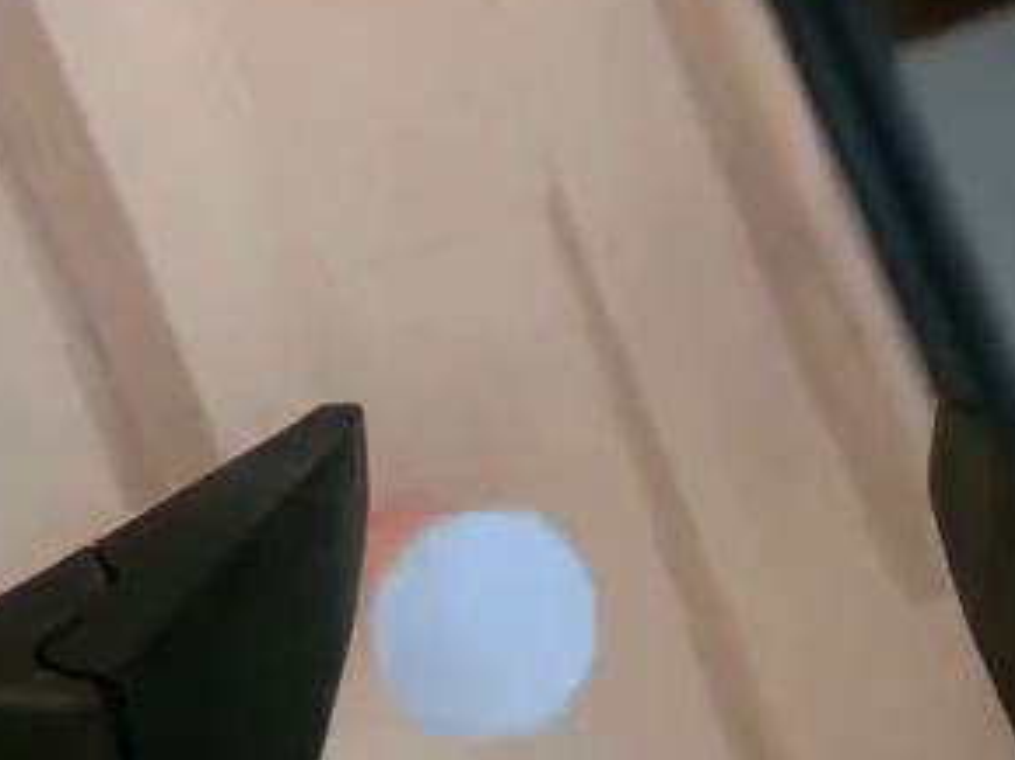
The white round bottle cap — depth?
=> 13.1cm
